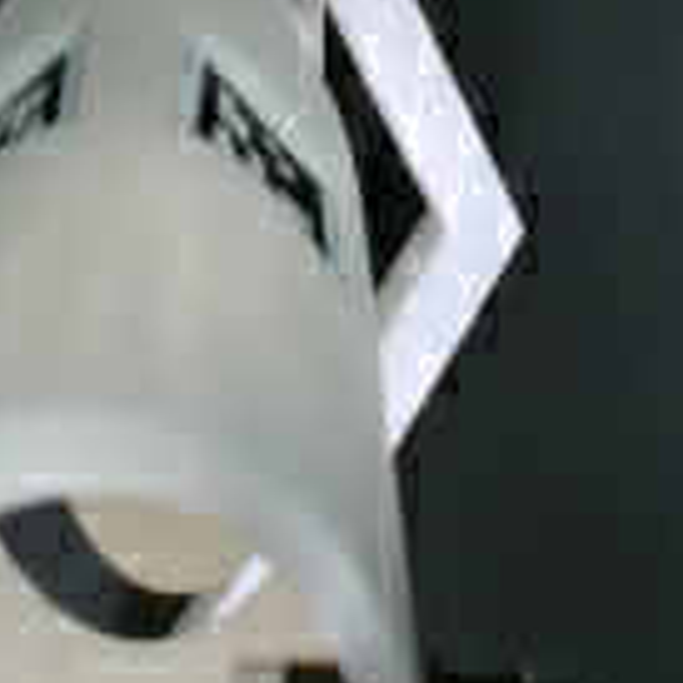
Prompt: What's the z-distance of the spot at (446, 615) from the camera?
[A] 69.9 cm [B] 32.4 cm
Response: [B]

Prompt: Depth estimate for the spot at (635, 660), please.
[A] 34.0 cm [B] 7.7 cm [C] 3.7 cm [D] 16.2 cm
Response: [A]

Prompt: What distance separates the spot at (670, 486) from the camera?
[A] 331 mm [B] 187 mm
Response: [A]

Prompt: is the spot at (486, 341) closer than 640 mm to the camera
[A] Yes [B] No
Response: [A]

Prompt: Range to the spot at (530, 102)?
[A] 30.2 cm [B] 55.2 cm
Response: [A]

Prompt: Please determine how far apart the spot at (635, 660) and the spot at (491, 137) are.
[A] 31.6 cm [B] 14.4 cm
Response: [B]

